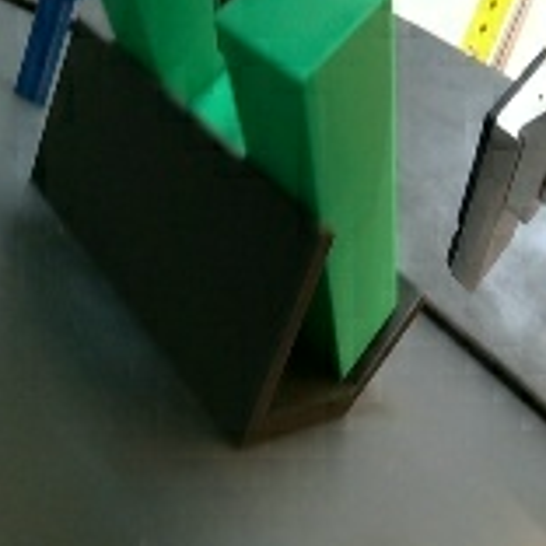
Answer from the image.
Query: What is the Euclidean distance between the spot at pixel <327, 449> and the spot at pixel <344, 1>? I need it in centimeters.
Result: 9.7cm.
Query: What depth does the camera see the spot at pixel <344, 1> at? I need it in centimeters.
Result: 12.0cm.
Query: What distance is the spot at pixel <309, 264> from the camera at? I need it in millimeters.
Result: 133mm.
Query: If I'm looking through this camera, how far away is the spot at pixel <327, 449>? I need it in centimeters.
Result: 16.7cm.
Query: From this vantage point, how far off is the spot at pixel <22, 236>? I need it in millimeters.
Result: 174mm.
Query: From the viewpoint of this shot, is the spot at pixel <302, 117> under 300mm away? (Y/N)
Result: Y.
